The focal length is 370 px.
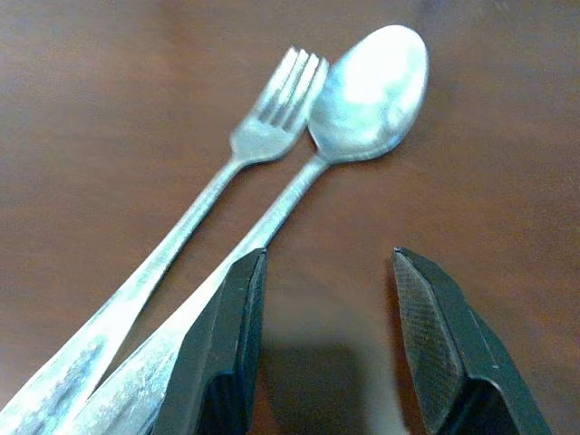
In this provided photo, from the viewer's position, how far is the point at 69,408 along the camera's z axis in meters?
0.088

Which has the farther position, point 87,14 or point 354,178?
point 87,14

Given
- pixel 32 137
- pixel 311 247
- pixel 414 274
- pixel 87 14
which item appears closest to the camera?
pixel 414 274

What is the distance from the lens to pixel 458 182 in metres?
0.125

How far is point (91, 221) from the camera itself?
11.8cm

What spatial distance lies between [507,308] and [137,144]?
13.3cm

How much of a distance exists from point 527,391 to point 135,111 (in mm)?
149

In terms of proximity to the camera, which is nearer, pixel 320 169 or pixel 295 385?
pixel 295 385

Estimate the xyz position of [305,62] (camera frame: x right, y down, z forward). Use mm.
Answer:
(7, -62, 152)

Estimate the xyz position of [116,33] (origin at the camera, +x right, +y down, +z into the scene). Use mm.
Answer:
(-84, -87, 178)

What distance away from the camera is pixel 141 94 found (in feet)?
0.498

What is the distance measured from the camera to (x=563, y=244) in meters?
0.115

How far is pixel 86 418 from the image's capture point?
0.086 metres

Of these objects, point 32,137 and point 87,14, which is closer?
point 32,137

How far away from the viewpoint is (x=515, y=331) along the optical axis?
102mm

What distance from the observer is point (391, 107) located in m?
0.128

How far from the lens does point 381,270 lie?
111 millimetres

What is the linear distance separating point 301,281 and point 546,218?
83 mm

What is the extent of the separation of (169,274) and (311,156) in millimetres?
63

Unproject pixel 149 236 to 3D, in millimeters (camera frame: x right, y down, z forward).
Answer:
(-43, 7, 114)

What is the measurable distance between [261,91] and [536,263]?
0.373ft

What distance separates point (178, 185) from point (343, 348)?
0.074 meters

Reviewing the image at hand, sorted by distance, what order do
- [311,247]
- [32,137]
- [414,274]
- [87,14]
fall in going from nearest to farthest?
[414,274], [311,247], [32,137], [87,14]
